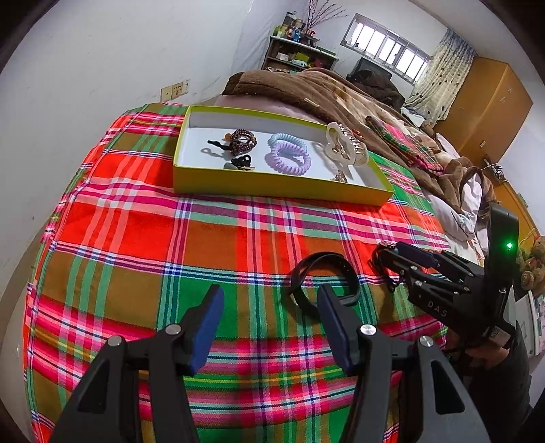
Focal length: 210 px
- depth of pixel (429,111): 167 centimeters.
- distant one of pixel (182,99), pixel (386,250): Pixel (182,99).
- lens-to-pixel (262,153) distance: 26 centimeters.
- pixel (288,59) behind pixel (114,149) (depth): 146 centimeters.
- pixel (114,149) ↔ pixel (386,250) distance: 34 centimeters.
